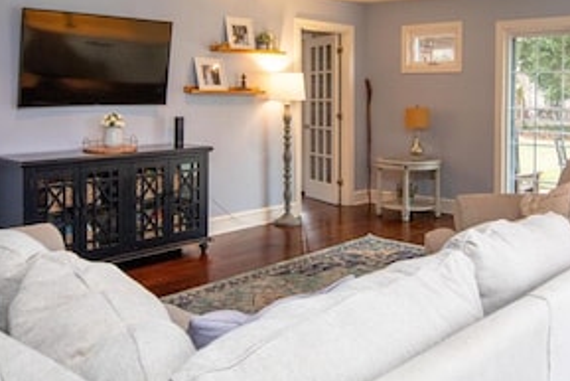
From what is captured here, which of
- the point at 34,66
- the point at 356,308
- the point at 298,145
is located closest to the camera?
the point at 356,308

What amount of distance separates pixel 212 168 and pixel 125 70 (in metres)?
1.22

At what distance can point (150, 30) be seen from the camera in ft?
17.0

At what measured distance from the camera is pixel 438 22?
664 cm

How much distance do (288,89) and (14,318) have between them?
4783 mm

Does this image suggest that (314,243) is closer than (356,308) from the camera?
No

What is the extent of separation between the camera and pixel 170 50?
5.38 m

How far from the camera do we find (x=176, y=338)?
1.24m

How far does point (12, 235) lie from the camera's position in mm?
1763

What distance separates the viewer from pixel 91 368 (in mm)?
1181

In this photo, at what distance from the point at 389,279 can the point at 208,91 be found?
4.41 m

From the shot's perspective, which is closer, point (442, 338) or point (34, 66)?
point (442, 338)

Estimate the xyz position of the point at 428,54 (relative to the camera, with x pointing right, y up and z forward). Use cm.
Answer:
(156, 147, 683)

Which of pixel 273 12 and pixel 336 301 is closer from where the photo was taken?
pixel 336 301

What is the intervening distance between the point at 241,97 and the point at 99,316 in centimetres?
488

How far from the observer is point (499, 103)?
20.5 ft

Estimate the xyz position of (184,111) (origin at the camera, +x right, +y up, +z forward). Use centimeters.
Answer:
(-86, 69, 563)

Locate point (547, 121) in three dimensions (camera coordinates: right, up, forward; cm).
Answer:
(252, 67, 607)

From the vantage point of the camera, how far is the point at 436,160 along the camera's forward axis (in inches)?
262

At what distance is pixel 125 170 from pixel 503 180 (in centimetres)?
365

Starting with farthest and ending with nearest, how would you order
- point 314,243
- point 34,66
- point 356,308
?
1. point 314,243
2. point 34,66
3. point 356,308

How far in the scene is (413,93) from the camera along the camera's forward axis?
700cm

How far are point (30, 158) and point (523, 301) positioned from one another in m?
3.69
